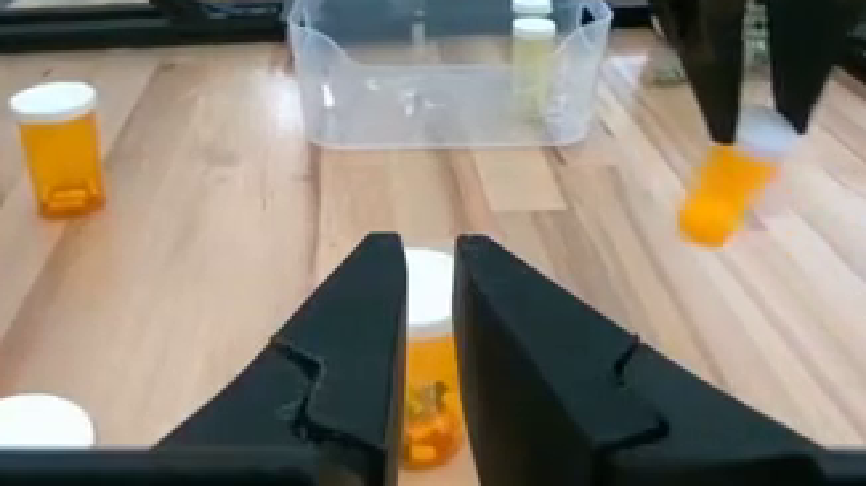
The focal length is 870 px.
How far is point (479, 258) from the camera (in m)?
0.097
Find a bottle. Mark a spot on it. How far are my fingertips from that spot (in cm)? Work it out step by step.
Where the fingertips would meet: at (439, 270), depth ≈ 10.9 cm
Bottle: at (742, 165), depth ≈ 33.0 cm
Forward = object depth − fingertip depth = 33.0 − 10.9 = 22.1 cm
Right of the fingertips ≈ 13.8 cm
Down from the fingertips ≈ -0.2 cm
Total distance = √(forward² + right² + down²) = √(22.1² + 13.8² + (-0.2)²) = 26.1 cm
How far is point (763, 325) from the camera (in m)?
0.366
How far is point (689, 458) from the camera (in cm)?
5.7
